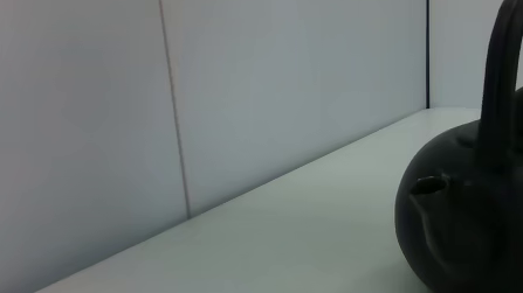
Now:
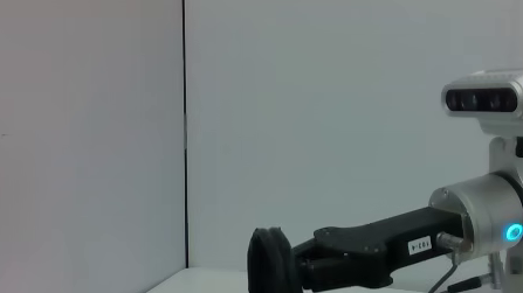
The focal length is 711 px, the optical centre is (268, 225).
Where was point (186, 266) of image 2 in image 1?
[427, 107]
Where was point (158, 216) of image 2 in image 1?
[393, 45]
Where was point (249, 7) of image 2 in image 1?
out of view
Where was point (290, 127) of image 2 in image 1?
out of view
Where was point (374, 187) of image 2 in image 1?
out of view
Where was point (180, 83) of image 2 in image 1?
out of view
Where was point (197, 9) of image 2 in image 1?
out of view
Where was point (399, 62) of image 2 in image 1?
out of view
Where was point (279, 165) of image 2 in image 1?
out of view
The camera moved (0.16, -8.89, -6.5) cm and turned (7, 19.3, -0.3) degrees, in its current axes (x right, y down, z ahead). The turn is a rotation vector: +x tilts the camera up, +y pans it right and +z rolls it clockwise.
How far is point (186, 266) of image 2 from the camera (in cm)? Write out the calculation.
Same point in image 1: (427, 107)
Lens distortion: small
Without the rotation = (427, 107) rotated by (-7, -19.3, 0.3) degrees = (184, 197)
Disparity in y = 197 - 266 = -69 px
Pixels from centre = 197 - 225 = -28 px
Depth = (focal length * move down - pixels from centre * move ahead) / disparity = (711 * (-8.89) - (-28) * (-6.5)) / (-69) = (-6320.79 - 182) / (-69) = -6502.79 / (-69) = 94.2 cm
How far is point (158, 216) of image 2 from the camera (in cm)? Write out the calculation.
Same point in image 1: (393, 45)
Lens distortion: small
Without the rotation = (393, 45) rotated by (-7, -19.3, 0.3) degrees = (152, 136)
Disparity in y = 136 - 216 = -80 px
Pixels from centre = 136 - 225 = -89 px
Depth = (focal length * move down - pixels from centre * move ahead) / disparity = (711 * (-8.89) - (-89) * (-6.5)) / (-80) = (-6320.79 - 578.5) / (-80) = -6899.29 / (-80) = 86.2 cm
